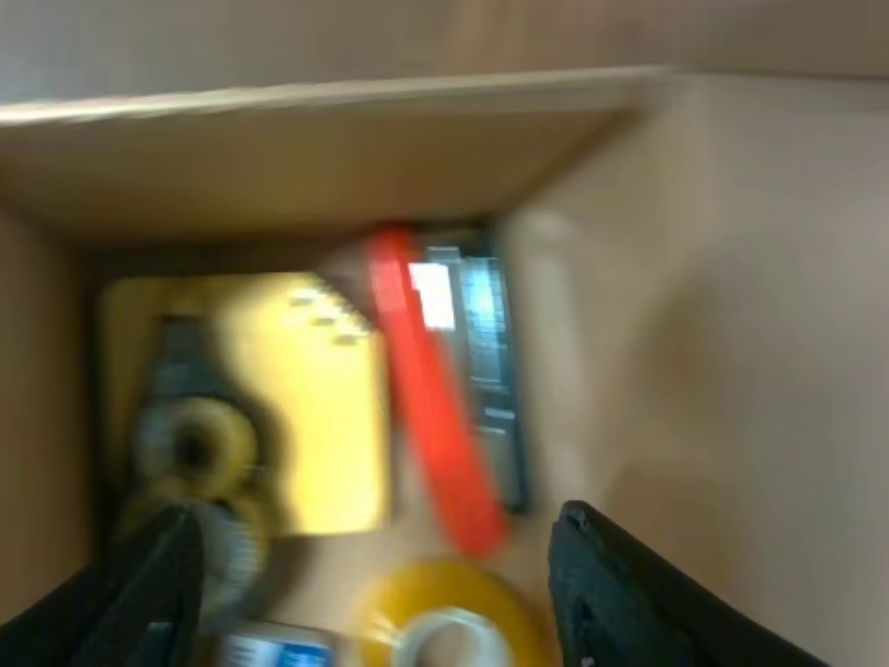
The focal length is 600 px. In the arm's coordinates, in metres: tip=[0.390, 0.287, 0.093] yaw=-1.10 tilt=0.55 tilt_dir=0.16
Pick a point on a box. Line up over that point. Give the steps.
Box: at (632, 165)
Spot straight below the gripper: (316, 472)
Error right in the picture ≈ 0.060 m
Error up in the picture ≈ 0.073 m
Picture right, in the arm's axes = (cos(yaw), sin(yaw)) = (cos(-1.10), sin(-1.10)) = (0.454, -0.891)
Picture up, in the arm's axes = (-sin(yaw), cos(yaw)) = (0.891, 0.454)
Move = error right × picture right + error up × picture up = 0.060 × (0.454, -0.891) + 0.073 × (0.891, 0.454) = (0.092, -0.020) m
Target = tip + move = (0.390, 0.287) + (0.092, -0.020) = (0.482, 0.267) m
Distance to move = √(0.092² + (-0.020)²) = 0.094 m
Lined up before moving (within 0.02 m)? 0.094 ≥ 0.02, so no
